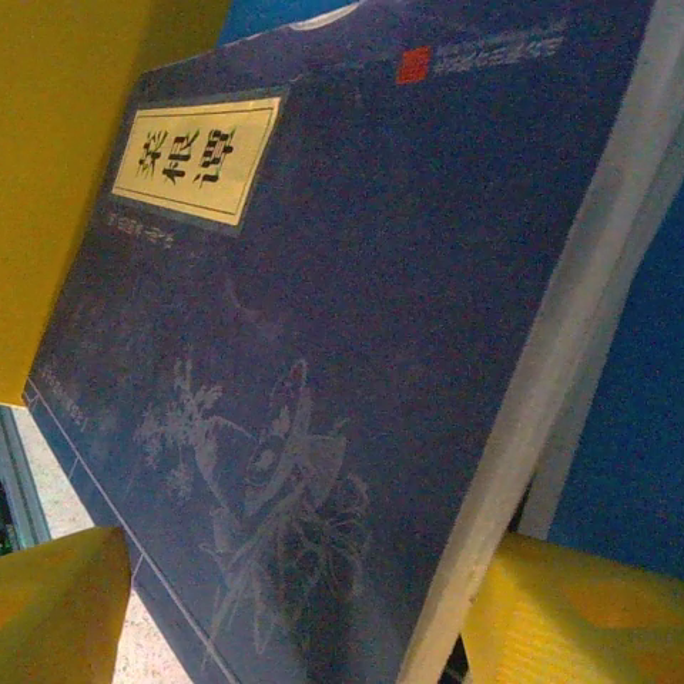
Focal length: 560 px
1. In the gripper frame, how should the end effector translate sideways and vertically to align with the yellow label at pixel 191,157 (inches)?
1.1 in left, 2.0 in up
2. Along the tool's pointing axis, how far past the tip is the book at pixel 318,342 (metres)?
0.025 m
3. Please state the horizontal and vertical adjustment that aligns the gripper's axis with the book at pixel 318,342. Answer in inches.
0.2 in right, 1.1 in up
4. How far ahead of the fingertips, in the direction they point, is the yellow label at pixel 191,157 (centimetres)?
10.2 cm
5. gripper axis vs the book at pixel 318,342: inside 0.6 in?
No
